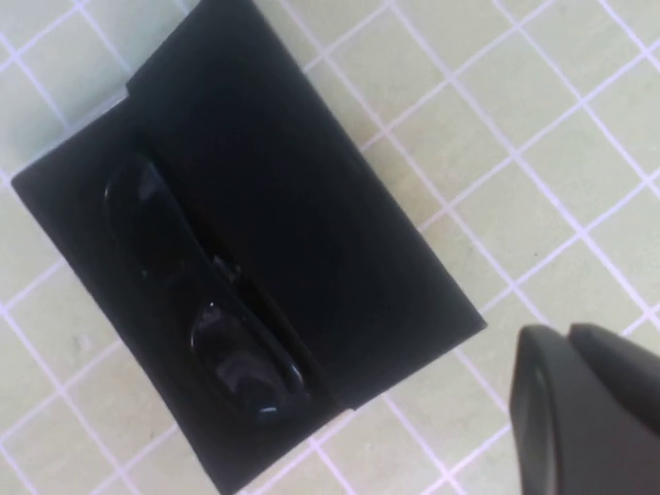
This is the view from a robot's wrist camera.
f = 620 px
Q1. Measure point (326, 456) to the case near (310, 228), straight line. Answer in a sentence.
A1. My estimate is 4.7 inches.

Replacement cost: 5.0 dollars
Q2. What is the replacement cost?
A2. 5.0 dollars

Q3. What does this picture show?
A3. An open case with a pair of dark sunglasses inside lies on a tiled surface, with part of a gripper at the lower right.

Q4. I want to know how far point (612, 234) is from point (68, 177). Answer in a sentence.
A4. It's about 9.8 inches.

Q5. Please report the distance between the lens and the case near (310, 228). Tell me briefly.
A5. Roughly 9.6 inches.

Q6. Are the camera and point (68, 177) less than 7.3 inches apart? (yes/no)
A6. no

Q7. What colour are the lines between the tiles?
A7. The lines between the tiles are a pale whitish lilac.

